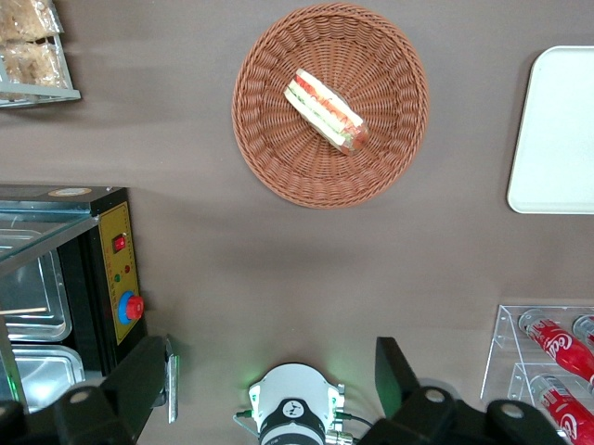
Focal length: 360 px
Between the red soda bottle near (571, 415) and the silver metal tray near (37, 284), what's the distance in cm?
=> 87 cm
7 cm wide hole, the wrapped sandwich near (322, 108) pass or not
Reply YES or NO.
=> YES
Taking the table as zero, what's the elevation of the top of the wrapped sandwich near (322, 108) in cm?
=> 13 cm
